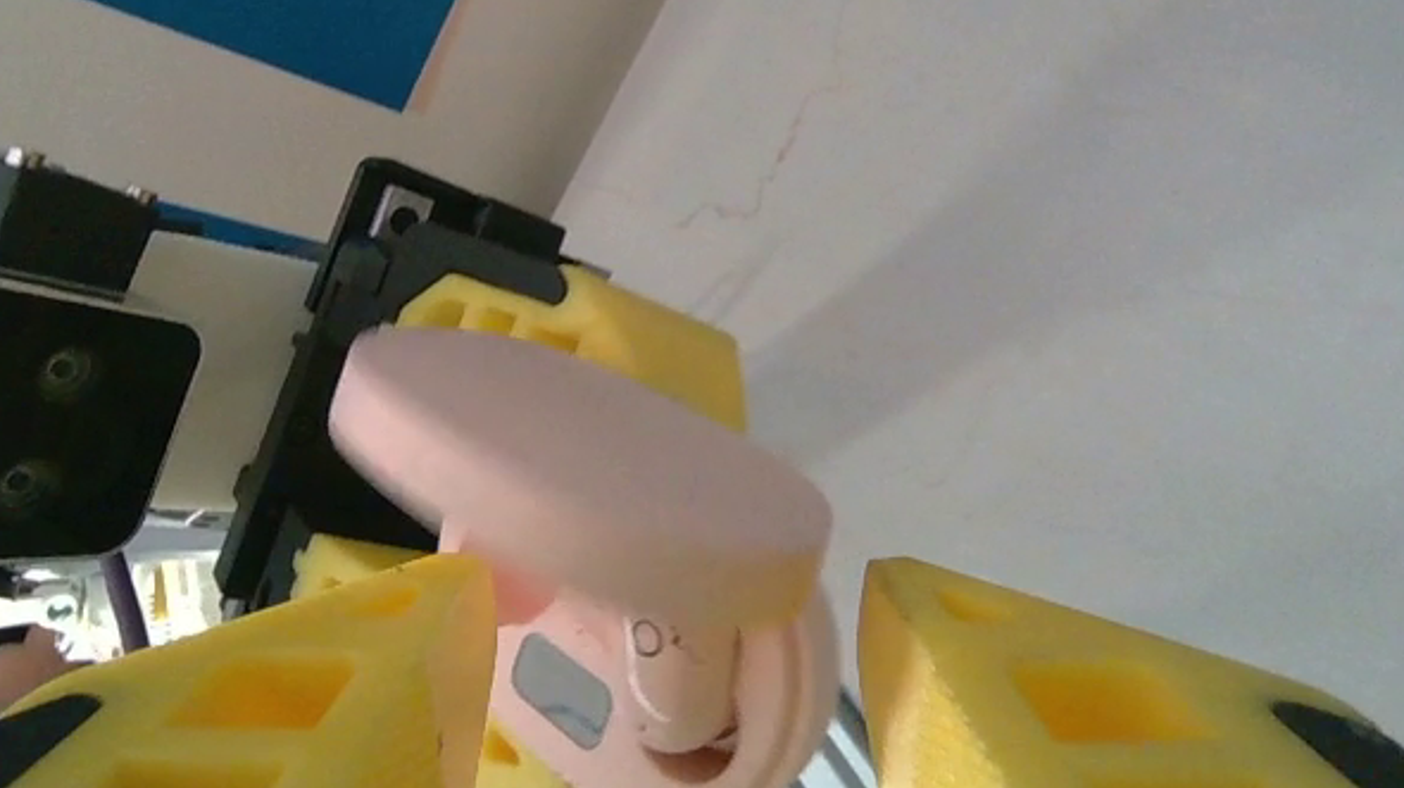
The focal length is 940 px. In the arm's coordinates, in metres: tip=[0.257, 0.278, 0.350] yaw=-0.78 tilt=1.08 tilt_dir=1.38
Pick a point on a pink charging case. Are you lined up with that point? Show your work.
Pink charging case: at (629, 520)
Spot straight below the gripper: (677, 599)
Error right in the image ≈ 0.010 m (measured parallel to the ground, though from here the point appears left of the landing spot)
Error up in the image ≈ 0.006 m
Image right, in the arm's axes = (cos(yaw), sin(yaw)) = (cos(-0.78), sin(-0.78)) = (0.711, -0.703)
Image up, in the arm's axes = (-sin(yaw), cos(yaw)) = (0.703, 0.711)
Move = error right × image right + error up × image up = 0.010 × (0.711, -0.703) + 0.006 × (0.703, 0.711) = (0.011, -0.003) m
Target = tip + move = (0.257, 0.278) + (0.011, -0.003) = (0.268, 0.275) m
Length of the move = √(0.011² + (-0.003)²) = 0.011 m
Lined up (within 0.02 m)? 0.011 < 0.02, so yes
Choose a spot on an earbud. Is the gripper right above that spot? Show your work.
Earbud: at (681, 670)
Spot straight below the gripper: (677, 599)
Error right in the image ≈ -0.008 m
Error up in the image ≈ -0.008 m
Image right, in the arm's axes = (cos(yaw), sin(yaw)) = (cos(-0.78), sin(-0.78)) = (0.711, -0.703)
Image up, in the arm's axes = (-sin(yaw), cos(yaw)) = (0.703, 0.711)
Move = error right × image right + error up × image up = -0.008 × (0.711, -0.703) + (-0.008) × (0.703, 0.711) = (-0.011, 0.000) m
Target = tip + move = (0.257, 0.278) + (-0.011, 0.000) = (0.246, 0.278) m
Length of the move = √((-0.011)² + 0.000²) = 0.011 m
Lined up (within 0.02 m)? 0.011 < 0.02, so yes
